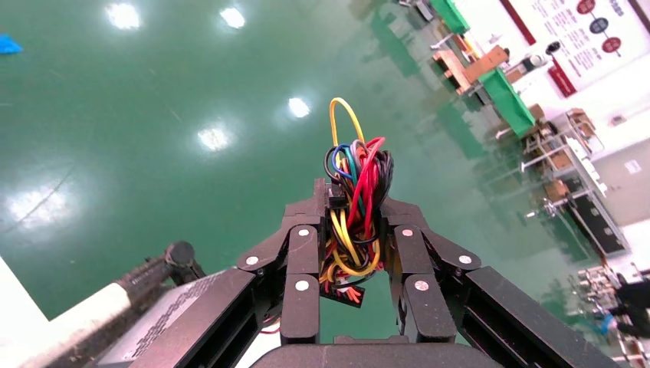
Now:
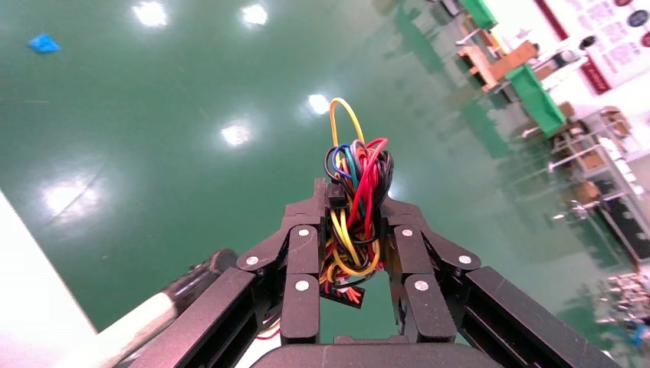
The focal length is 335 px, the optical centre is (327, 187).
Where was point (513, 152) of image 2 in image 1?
[488, 152]
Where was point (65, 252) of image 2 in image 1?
[29, 258]
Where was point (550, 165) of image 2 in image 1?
[522, 165]
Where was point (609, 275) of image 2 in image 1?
[579, 269]
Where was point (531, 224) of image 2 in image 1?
[505, 222]
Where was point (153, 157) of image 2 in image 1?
[124, 160]
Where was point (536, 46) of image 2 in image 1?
[507, 51]
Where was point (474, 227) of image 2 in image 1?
[450, 226]
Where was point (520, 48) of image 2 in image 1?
[491, 53]
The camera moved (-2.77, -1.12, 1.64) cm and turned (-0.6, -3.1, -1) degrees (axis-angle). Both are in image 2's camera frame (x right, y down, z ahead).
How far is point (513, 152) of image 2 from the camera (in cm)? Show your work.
In image 1: (488, 152)
Lens distortion: small
Without the rotation = (488, 152) rotated by (0.6, 3.1, 1) degrees = (512, 150)
Parallax in y = 150 - 152 = -2 px, too small to triangulate
Depth by eye ≈ 513.2 cm
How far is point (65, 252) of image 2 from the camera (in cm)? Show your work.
In image 1: (29, 258)
Lens distortion: small
Without the rotation = (29, 258) rotated by (0.6, 3.1, 1) degrees = (59, 246)
Parallax in x = 59 - 65 = -6 px, too small to triangulate
Depth by eye ≈ 97.2 cm
